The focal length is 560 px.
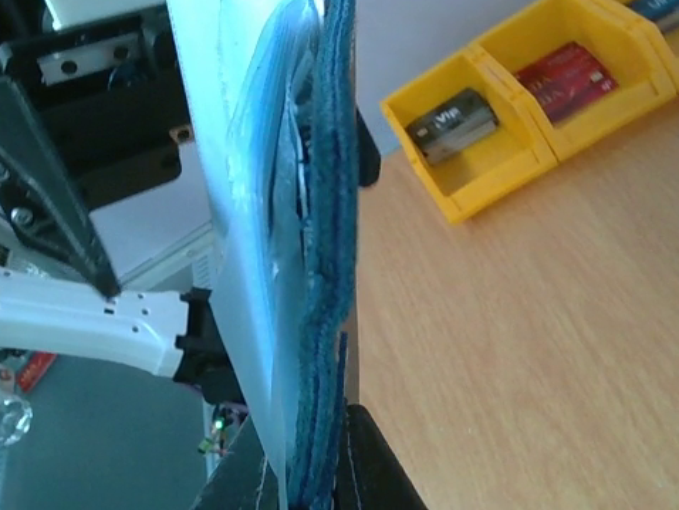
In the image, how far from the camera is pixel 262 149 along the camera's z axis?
0.08 metres

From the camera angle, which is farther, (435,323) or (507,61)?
(507,61)

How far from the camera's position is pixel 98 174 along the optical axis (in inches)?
8.56

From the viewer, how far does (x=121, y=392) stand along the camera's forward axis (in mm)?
709

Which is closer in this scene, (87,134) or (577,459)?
(87,134)

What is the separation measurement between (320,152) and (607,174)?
54.8cm

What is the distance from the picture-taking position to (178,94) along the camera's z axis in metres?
0.22

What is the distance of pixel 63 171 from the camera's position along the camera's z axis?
0.17m

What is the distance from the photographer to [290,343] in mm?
78

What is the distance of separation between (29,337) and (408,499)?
455 millimetres

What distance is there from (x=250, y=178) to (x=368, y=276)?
1.809 feet

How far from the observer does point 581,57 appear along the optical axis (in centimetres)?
63.7

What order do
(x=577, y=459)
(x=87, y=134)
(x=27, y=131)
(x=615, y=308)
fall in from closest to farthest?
(x=27, y=131)
(x=87, y=134)
(x=577, y=459)
(x=615, y=308)

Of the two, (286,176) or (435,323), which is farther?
(435,323)

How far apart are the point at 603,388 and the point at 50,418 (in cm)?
68.6

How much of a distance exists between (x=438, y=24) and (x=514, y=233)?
296 mm

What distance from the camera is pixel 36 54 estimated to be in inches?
7.42

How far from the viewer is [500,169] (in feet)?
1.85

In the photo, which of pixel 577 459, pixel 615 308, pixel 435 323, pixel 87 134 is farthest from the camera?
pixel 435 323

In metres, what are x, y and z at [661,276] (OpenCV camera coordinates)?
(0.266, 0.017, 0.477)

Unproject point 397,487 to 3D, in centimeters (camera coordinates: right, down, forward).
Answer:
(0.7, 2.7, 6.5)

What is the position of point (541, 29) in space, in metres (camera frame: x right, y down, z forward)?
(0.231, -0.259, 0.642)

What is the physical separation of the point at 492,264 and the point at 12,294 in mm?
432
